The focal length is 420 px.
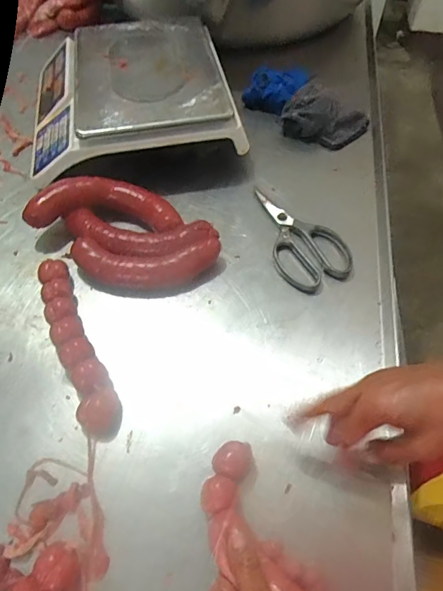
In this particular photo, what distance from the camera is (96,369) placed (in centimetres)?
46.3

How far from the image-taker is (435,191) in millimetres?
1851

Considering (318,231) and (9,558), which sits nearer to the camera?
(9,558)

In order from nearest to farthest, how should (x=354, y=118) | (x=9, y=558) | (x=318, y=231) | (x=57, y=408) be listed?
(x=9, y=558), (x=57, y=408), (x=318, y=231), (x=354, y=118)

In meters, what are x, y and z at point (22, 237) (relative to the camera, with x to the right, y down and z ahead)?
(-0.284, -0.083, 0.599)

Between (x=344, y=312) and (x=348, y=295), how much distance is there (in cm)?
2.6

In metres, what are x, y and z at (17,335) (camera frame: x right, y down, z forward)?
(-0.250, 0.049, 0.516)

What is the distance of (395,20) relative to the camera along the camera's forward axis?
7.465 feet

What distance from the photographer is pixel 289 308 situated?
53.2 centimetres

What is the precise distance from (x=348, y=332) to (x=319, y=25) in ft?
2.705

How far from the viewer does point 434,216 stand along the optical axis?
1.802 metres

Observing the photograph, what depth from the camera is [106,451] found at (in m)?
0.435

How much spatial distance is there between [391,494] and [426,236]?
159.1 centimetres

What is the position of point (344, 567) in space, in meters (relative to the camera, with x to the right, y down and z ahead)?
(0.113, 0.250, 0.385)

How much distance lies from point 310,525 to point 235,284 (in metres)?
0.287

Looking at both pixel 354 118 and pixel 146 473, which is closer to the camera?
pixel 146 473

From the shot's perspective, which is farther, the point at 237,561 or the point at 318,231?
the point at 318,231

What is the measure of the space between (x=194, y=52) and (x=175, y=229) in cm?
34.0

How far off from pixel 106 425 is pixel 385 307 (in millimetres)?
357

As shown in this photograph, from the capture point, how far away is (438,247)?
1.710 meters

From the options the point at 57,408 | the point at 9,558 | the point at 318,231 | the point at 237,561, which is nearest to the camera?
the point at 237,561

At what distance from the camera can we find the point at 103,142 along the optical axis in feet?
1.954

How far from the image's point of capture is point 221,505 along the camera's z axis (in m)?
0.380
